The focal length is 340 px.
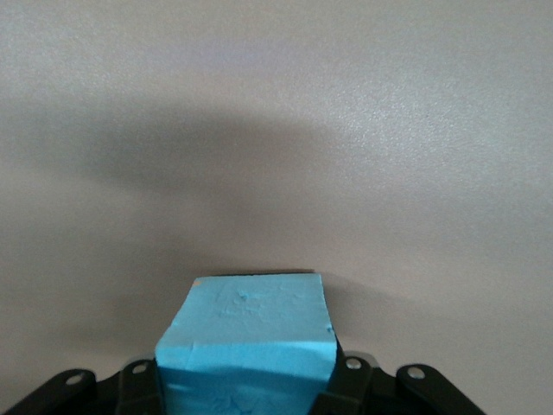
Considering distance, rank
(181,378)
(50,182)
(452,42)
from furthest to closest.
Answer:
1. (50,182)
2. (452,42)
3. (181,378)

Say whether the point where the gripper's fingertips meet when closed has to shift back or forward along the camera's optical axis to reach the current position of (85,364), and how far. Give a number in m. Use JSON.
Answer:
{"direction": "forward", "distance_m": 0.023}

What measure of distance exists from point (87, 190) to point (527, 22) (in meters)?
0.212

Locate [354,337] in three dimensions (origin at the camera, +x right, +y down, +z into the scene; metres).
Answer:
(0.040, 0.068, 0.175)

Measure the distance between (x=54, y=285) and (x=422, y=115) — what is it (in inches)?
8.03

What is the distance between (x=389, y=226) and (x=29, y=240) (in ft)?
0.599

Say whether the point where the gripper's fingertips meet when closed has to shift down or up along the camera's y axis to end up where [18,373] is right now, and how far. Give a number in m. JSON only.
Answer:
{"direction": "down", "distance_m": 0.034}

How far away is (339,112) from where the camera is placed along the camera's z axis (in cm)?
15.1

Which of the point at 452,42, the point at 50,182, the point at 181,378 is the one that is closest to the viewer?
the point at 181,378

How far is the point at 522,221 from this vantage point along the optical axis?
0.158m

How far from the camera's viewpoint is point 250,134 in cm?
15.5

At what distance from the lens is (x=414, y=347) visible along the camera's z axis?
0.573 feet

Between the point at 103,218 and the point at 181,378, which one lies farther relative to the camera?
the point at 103,218

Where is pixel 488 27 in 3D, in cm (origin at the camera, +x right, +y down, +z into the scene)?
(8.9, -7.7, 14.0)

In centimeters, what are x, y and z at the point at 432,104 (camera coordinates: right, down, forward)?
(6.9, -4.7, 14.8)

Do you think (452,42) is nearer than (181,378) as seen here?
No

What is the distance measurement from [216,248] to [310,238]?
47 mm

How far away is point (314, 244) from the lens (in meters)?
0.165

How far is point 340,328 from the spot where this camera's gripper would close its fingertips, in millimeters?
45

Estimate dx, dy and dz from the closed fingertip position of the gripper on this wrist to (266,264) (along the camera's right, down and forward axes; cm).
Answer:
(0.5, -3.2, 0.4)

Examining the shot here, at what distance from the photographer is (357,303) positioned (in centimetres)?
17.1

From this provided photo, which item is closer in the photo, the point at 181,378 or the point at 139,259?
the point at 181,378

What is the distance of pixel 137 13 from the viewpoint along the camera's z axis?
145 millimetres

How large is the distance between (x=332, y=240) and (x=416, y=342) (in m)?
0.072

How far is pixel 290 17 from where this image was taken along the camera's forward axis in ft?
0.469

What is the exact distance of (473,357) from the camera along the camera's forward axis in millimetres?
174

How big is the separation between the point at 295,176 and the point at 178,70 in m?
0.071
